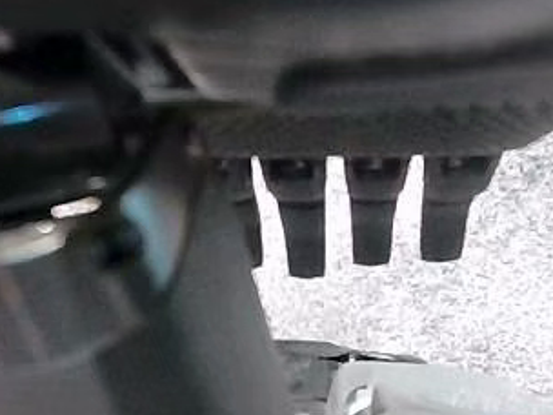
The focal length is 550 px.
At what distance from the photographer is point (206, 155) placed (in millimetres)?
69

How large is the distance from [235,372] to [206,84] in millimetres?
34

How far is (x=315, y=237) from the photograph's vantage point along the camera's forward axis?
130 millimetres

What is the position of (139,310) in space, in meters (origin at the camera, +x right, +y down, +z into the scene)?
(-0.014, 0.011, 0.057)

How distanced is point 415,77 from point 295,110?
0.043 ft

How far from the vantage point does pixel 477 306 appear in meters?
0.437

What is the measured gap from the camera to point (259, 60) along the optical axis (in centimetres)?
5.5

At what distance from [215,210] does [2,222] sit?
0.073 ft

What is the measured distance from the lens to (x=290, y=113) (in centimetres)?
6.6

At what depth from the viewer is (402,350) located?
43.4cm

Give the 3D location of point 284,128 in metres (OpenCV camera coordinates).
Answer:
(0.001, -0.010, 0.071)

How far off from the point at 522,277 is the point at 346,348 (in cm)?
15.9

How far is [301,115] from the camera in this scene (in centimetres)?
6.7

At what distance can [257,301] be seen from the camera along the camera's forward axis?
7.6cm

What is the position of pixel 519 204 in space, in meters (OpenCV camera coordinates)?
(0.204, -0.003, 0.455)

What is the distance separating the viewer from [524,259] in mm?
443

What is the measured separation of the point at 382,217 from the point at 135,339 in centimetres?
8.7
